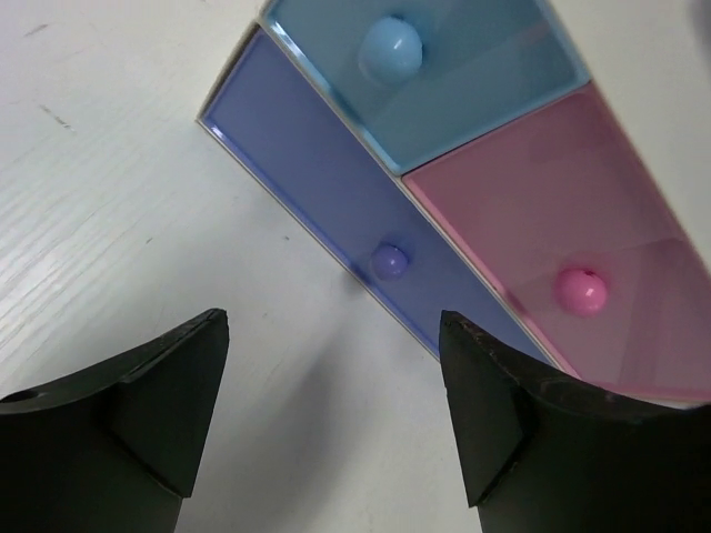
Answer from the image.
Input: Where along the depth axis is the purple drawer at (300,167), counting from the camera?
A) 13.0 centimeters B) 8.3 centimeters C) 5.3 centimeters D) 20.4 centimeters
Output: D
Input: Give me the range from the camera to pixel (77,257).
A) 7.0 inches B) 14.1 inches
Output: A
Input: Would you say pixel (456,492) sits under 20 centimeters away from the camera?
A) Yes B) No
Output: B
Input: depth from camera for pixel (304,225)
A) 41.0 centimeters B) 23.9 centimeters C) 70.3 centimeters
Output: B
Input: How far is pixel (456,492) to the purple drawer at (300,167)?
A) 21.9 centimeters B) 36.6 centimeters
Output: A
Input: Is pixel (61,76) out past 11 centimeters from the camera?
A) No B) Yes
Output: B
